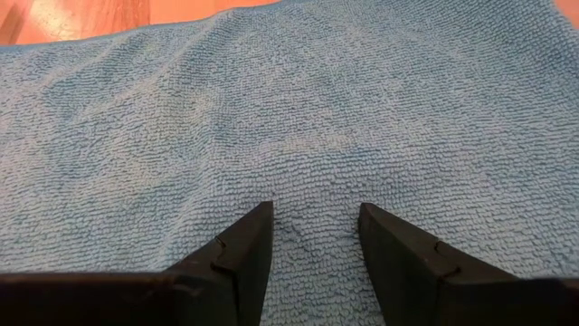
[request] I'm trying to tell which is farther from the camera, the surface at <354, 43> or the surface at <185, 163>.
a) the surface at <185, 163>
b) the surface at <354, 43>
[reply] b
[request] I'm trying to tell which is farther from the camera, the surface at <251, 252> or the surface at <524, 40>.
a) the surface at <524, 40>
b) the surface at <251, 252>
[reply] a
[request] Please estimate how far the surface at <524, 40> lies from the cyan cloth @ <298, 108>.
a) 6.7 cm
b) 18.5 cm
c) 11.1 cm
[reply] c
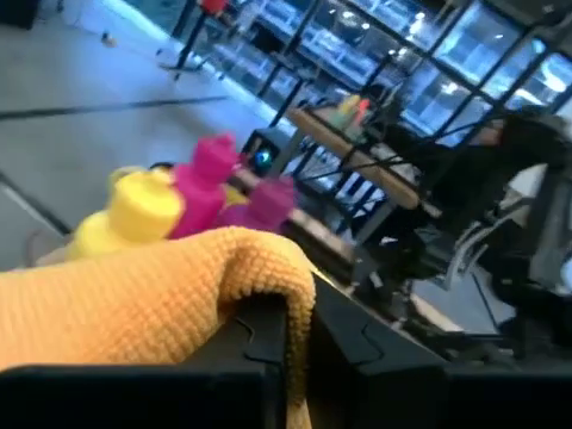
[request] I'm trying to tell which is farther from the camera, the surface at <493, 375> or the orange cloth @ <255, 280>.
a) the orange cloth @ <255, 280>
b) the surface at <493, 375>
[reply] a
[request] I'm trying to tell which is farther from the camera, the surface at <56, 41> or the surface at <17, 259>.
a) the surface at <56, 41>
b) the surface at <17, 259>
[reply] a
[request] Please estimate how far the orange cloth @ <255, 280> lies from the surface at <293, 365>.
a) 0.9 cm
b) 2.0 cm
[reply] b
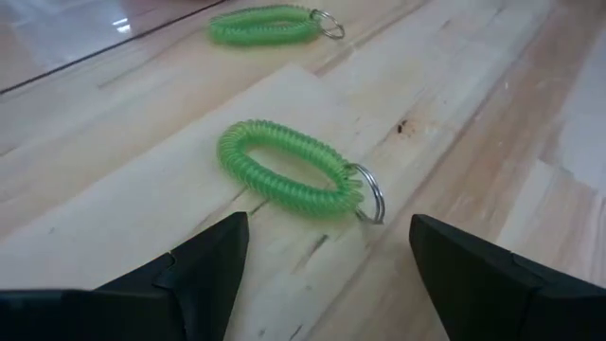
[request] Please estimate how far the surface at <277, 132> lies from the surface at <411, 47>.
a) 12.0 cm
b) 7.1 cm
[reply] a
